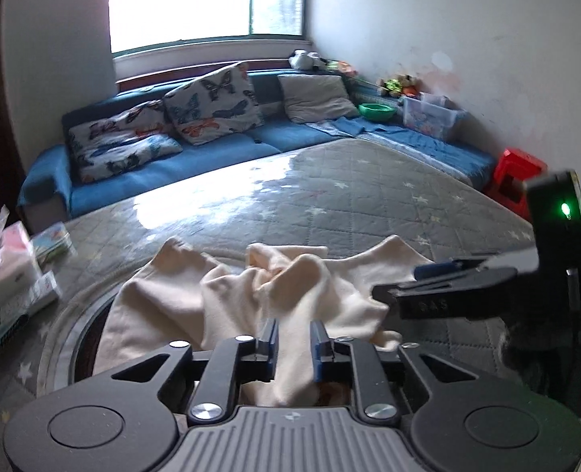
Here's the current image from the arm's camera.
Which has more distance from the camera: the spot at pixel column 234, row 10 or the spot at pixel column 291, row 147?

Seen from the camera, of the spot at pixel column 291, row 147 and the spot at pixel column 234, row 10 the further one is the spot at pixel column 234, row 10.

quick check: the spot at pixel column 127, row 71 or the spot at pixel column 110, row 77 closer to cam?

Comparing the spot at pixel column 127, row 71 with the spot at pixel column 110, row 77, the nearer to the camera is the spot at pixel column 110, row 77.

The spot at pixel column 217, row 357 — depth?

The z-distance from the camera to the spot at pixel column 217, row 357 is 0.09 meters.

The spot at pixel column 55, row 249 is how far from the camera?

The camera is separated from the spot at pixel column 55, row 249 by 0.35 meters.

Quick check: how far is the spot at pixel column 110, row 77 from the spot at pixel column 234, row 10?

The straight-line distance between the spot at pixel column 110, row 77 and the spot at pixel column 234, row 10 is 1.57 meters.

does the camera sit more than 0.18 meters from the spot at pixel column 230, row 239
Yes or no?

Yes

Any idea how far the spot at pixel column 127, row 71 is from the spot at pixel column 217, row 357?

The segment joining the spot at pixel column 127, row 71 and the spot at pixel column 217, row 357 has a length of 2.73 meters.

